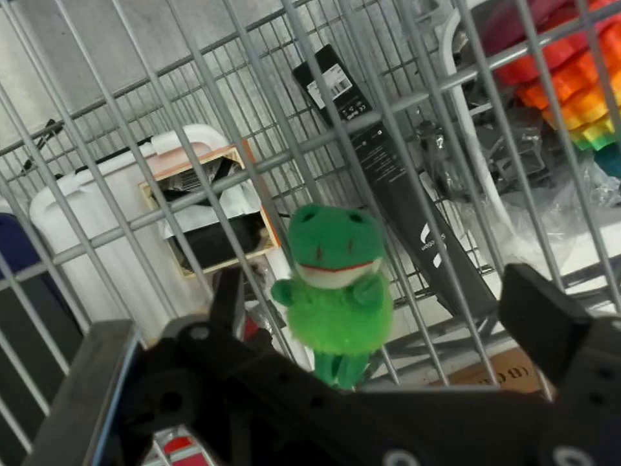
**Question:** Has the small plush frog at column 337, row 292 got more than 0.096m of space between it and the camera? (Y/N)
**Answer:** Y

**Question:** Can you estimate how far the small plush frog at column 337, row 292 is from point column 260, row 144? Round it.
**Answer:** Close to 0.64m.

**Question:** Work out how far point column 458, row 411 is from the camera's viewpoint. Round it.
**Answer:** About 0.09m from the camera.

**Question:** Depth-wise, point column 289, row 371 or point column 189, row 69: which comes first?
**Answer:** That's point column 289, row 371.

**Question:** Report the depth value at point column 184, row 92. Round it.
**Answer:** The depth is 0.80m.

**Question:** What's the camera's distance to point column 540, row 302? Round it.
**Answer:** I'd estimate 0.14m.

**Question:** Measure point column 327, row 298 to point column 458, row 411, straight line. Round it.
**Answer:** Straight line: 0.12m.

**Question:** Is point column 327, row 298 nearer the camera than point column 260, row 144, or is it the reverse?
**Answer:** Point column 327, row 298 is the nearer one.

